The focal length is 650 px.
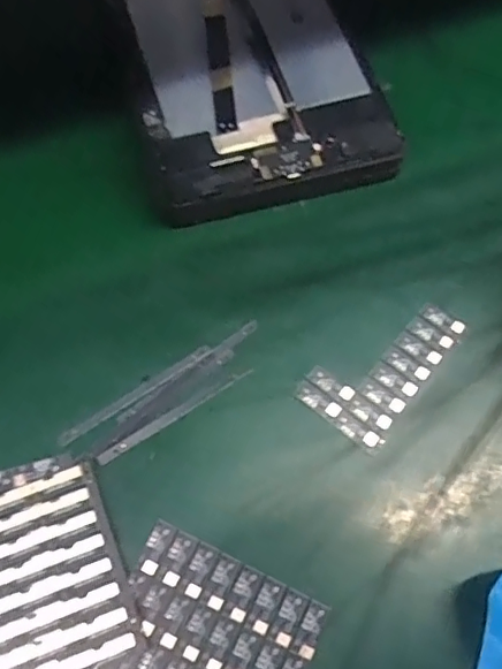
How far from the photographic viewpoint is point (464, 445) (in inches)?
13.66

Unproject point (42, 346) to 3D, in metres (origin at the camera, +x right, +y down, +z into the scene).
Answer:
(-0.117, 0.006, 0.363)

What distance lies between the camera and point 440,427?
0.349m

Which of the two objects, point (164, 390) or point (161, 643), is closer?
point (161, 643)

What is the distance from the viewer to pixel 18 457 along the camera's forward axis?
34.0cm

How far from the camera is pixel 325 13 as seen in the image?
0.454 metres

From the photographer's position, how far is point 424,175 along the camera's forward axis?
406 millimetres

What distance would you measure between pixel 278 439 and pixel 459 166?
0.679 ft

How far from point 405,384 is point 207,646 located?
169 millimetres

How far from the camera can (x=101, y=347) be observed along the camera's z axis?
36.5 centimetres

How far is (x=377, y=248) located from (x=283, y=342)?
0.274 feet

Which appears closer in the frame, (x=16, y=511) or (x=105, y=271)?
(x=16, y=511)

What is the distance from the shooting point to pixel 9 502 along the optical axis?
32.2cm

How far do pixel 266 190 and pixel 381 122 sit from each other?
0.269ft

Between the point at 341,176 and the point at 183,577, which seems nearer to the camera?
the point at 183,577

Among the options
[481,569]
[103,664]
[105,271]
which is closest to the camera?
[103,664]

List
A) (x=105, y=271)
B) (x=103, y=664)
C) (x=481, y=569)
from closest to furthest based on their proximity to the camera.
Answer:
(x=103, y=664)
(x=481, y=569)
(x=105, y=271)

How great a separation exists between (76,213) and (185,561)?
214mm

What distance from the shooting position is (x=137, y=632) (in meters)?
0.302

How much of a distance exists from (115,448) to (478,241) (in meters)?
0.242

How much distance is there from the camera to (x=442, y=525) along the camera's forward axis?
0.334m

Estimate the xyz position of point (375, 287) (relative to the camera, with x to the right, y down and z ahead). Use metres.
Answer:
(0.073, -0.027, 0.384)

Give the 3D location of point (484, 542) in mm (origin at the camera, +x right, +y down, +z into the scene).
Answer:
(119, 106, 330)
